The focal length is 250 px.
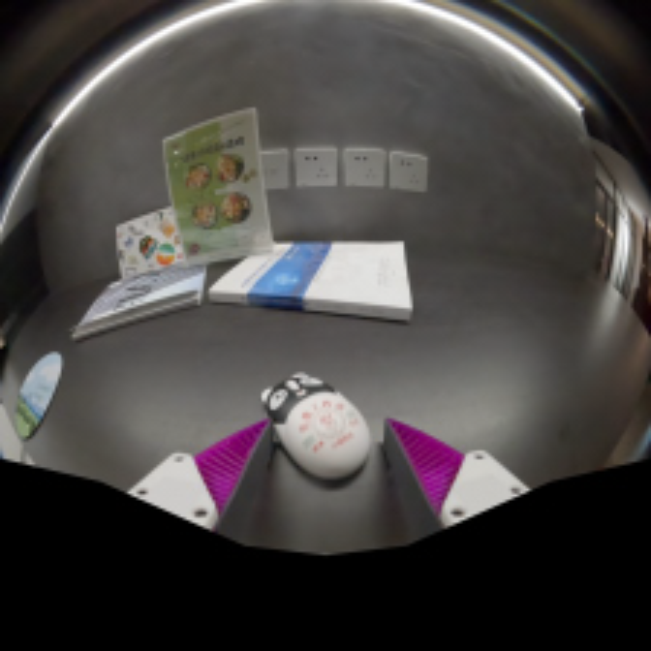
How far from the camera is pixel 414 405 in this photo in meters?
0.211

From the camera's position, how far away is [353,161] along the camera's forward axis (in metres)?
0.453

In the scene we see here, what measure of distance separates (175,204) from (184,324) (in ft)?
0.946

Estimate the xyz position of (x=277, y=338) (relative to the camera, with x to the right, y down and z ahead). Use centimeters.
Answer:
(-5.8, 1.6, 30.0)

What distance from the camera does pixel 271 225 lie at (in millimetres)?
532

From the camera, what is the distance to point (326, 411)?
0.503 ft

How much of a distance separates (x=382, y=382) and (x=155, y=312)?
14.01 inches

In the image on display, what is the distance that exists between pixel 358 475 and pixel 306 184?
522 millimetres

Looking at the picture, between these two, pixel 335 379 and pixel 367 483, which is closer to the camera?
pixel 367 483

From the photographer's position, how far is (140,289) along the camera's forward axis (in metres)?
0.415

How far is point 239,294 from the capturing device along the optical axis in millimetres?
356

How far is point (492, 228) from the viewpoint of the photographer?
0.530m

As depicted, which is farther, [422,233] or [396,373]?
[422,233]

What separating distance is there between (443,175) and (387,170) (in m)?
0.136

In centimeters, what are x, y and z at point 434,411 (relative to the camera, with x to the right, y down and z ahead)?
(9.7, 7.7, 20.3)

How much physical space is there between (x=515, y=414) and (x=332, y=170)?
52.8 centimetres

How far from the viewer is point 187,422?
0.194 metres

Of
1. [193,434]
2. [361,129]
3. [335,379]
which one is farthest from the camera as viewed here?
[361,129]

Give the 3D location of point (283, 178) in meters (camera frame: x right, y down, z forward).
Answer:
(-0.090, -0.309, 0.471)

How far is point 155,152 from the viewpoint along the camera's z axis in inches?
15.34

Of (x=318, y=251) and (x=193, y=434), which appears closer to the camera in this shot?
(x=193, y=434)

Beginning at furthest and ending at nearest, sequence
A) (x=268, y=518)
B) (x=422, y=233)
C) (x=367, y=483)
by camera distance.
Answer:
(x=422, y=233)
(x=367, y=483)
(x=268, y=518)

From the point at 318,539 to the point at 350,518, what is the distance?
0.086 ft
